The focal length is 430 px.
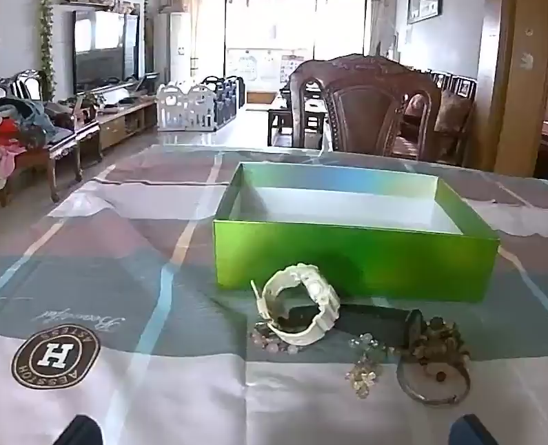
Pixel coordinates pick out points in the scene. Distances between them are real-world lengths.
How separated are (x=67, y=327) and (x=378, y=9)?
630.1 cm

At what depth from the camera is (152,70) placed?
573.0 centimetres

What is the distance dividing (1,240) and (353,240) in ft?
8.549

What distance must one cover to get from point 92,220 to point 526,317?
559 mm

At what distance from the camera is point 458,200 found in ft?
1.585

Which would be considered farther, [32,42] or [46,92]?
[46,92]

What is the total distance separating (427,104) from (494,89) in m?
1.358

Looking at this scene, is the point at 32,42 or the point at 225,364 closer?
the point at 225,364

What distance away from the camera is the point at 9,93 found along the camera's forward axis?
288.7cm

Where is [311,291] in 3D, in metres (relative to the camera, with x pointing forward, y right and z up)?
(0.316, 0.029, -0.051)

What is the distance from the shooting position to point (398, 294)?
39.8cm

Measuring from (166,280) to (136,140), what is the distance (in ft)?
14.706

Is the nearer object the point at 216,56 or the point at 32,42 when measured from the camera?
the point at 32,42

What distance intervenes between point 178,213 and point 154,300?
221 millimetres

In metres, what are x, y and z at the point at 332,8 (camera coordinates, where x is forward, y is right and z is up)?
(5.562, 0.825, 3.140)

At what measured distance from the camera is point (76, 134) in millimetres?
3240

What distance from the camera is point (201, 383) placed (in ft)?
0.942

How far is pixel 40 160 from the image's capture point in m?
2.758

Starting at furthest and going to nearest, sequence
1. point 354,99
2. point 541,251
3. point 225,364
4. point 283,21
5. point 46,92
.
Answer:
point 283,21
point 46,92
point 354,99
point 541,251
point 225,364

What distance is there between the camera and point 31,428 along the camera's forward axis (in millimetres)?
231

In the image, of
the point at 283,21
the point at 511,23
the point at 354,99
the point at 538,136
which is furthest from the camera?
the point at 283,21

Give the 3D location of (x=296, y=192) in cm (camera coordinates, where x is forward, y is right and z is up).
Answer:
(56.8, 3.0, 4.1)

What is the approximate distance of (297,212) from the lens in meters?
0.572
